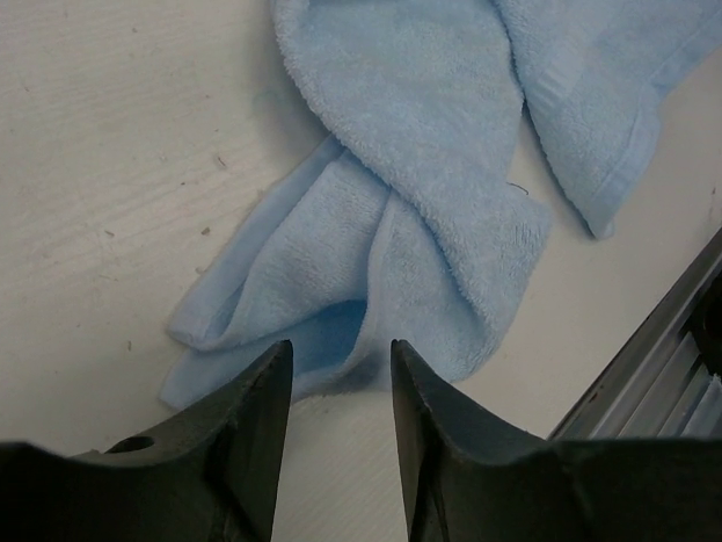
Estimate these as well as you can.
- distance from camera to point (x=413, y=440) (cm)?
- Around 9.2 centimetres.
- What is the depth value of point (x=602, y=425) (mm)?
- Somewhere near 277 millimetres.
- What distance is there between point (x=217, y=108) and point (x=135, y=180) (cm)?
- Best guess: 4.5 centimetres.
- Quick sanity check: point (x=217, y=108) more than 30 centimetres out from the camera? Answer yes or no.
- No.
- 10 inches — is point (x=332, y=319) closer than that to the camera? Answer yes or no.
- Yes.
